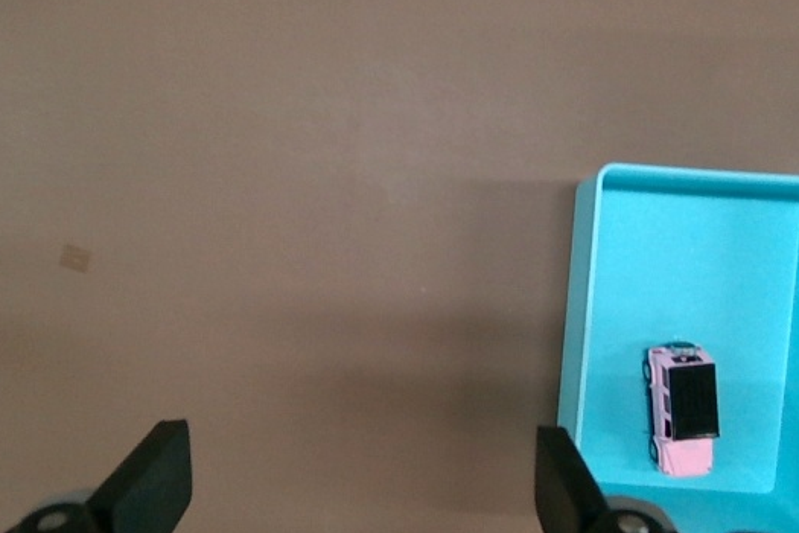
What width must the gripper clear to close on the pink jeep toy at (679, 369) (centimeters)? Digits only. 5.6
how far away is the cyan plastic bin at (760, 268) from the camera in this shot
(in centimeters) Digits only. 57.5
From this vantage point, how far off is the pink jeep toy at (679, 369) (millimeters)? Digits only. 532
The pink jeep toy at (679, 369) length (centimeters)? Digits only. 12.7
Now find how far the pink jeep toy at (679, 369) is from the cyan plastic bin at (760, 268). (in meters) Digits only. 0.140
